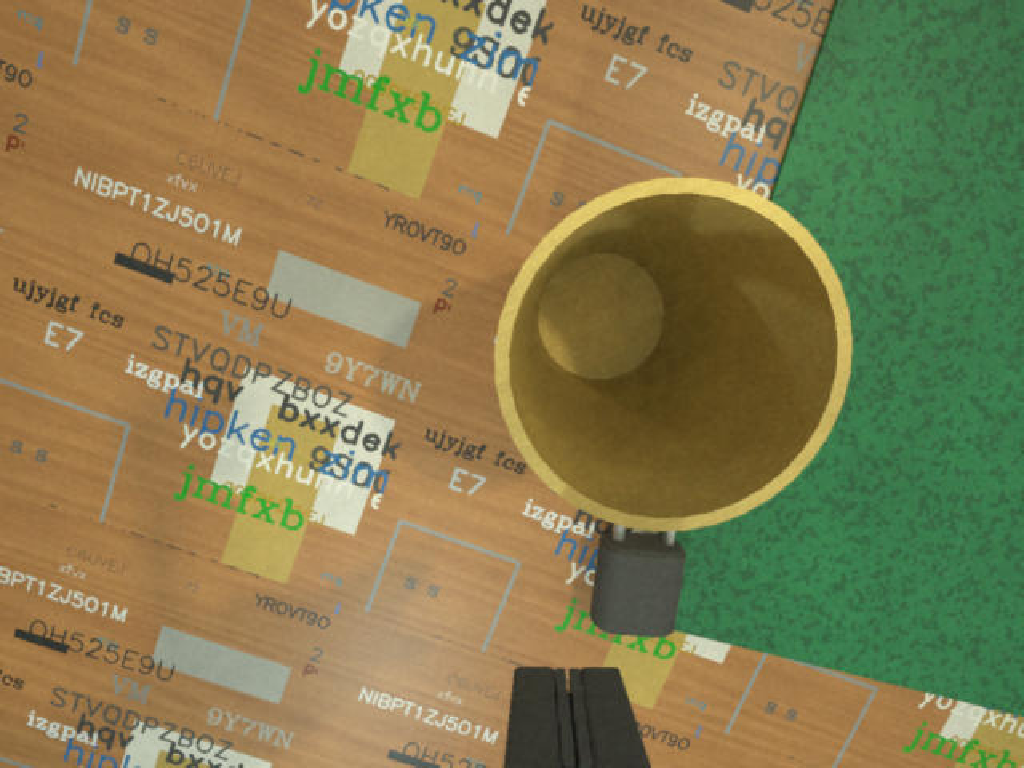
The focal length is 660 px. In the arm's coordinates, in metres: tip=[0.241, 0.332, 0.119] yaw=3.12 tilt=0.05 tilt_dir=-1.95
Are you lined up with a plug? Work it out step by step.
Plug: at (637, 583)
Going straight down, the gripper lands at: (537, 484)
Gap right in the picture ≈ 0.036 m
Gap up in the picture ≈ -0.030 m
Picture right, in the arm's axes = (cos(yaw), sin(yaw)) = (cos(3.12), sin(3.12)) = (-1.000, 0.022)
Picture up, in the arm's axes = (-sin(yaw), cos(yaw)) = (-0.022, -1.000)
Move = gap right * picture right + gap up * picture up = 0.036 * (-1.000, 0.022) + (-0.030) * (-0.022, -1.000) = (-0.035, 0.031) m
New position = tip + move = (0.241, 0.332) + (-0.035, 0.031) = (0.206, 0.363) m
Distance to move = sqrt((-0.035)^2 + 0.031^2) = 0.047 m
Lined up (within 0.02 m)? 0.047 >= 0.02, so no
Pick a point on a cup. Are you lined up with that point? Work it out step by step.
Cup: at (672, 354)
Going straight down, the gripper lands at: (537, 484)
Gap right in the picture ≈ 0.045 m
Gap up in the picture ≈ 0.055 m
Picture right, in the arm's axes = (cos(yaw), sin(yaw)) = (cos(3.12), sin(3.12)) = (-1.000, 0.022)
Picture up, in the arm's axes = (-sin(yaw), cos(yaw)) = (-0.022, -1.000)
Move = gap right * picture right + gap up * picture up = 0.045 * (-1.000, 0.022) + 0.055 * (-0.022, -1.000) = (-0.046, -0.054) m
New position = tip + move = (0.241, 0.332) + (-0.046, -0.054) = (0.195, 0.278) m
Distance to move = sqrt((-0.046)^2 + (-0.054)^2) = 0.071 m
Lined up (within 0.02 m)? 0.071 >= 0.02, so no
